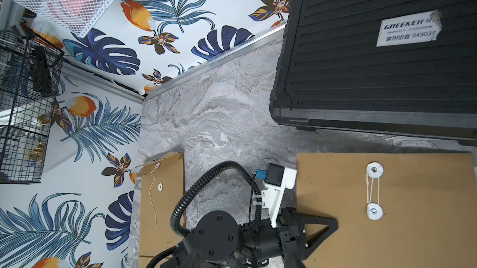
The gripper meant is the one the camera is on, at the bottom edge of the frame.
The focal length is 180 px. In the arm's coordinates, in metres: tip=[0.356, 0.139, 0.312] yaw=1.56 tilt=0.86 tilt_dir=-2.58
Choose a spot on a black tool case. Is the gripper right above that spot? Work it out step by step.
Black tool case: at (434, 88)
Going straight down, the gripper lands at: (326, 220)
Error right in the picture ≈ 0.152 m
Error up in the picture ≈ 0.164 m
Picture right, in the arm's axes = (cos(yaw), sin(yaw)) = (cos(1.56), sin(1.56)) = (0.011, 1.000)
Picture up, in the arm's axes = (-sin(yaw), cos(yaw)) = (-1.000, 0.011)
Move = error right * picture right + error up * picture up = 0.152 * (0.011, 1.000) + 0.164 * (-1.000, 0.011) = (-0.162, 0.154) m
New position = tip + move = (0.356, 0.139) + (-0.162, 0.154) = (0.194, 0.293) m
Length of the move = sqrt((-0.162)^2 + 0.154^2) = 0.224 m
Lined up (within 0.02 m)? 0.224 >= 0.02, so no
